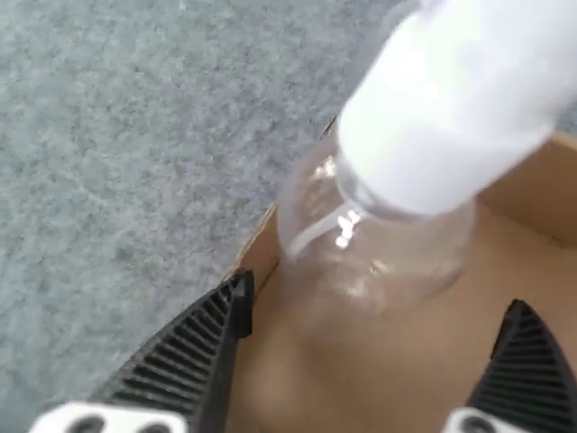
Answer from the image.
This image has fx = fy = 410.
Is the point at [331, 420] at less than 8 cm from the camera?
Nope
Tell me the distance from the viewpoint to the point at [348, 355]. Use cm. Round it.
Roughly 17 cm from the viewpoint.
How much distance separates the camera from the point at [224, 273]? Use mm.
194 mm.
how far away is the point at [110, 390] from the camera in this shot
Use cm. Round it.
About 8 cm from the camera.
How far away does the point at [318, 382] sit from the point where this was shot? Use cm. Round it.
16 cm.
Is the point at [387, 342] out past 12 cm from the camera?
Yep
